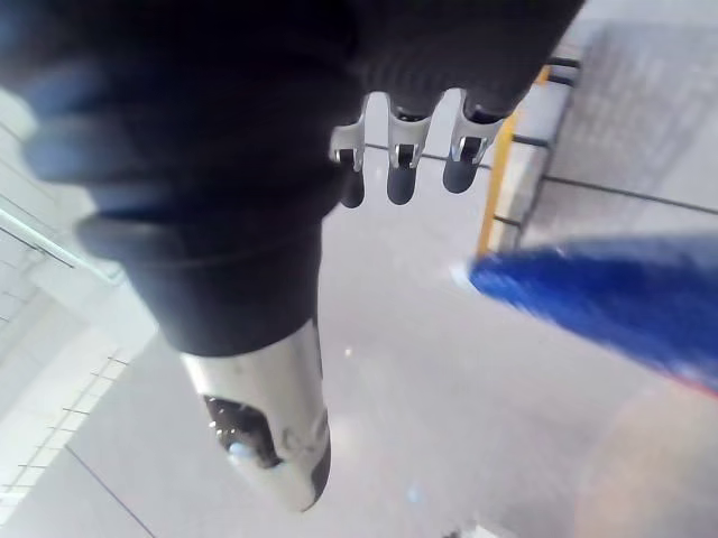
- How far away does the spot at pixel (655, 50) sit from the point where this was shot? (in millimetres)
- 281 mm
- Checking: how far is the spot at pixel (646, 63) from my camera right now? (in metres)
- 0.292 m
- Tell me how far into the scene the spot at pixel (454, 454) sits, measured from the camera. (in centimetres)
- 51.1 cm
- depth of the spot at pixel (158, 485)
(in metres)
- 0.630 m
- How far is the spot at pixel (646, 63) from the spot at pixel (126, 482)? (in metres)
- 0.976 m
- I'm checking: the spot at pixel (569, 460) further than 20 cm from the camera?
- yes
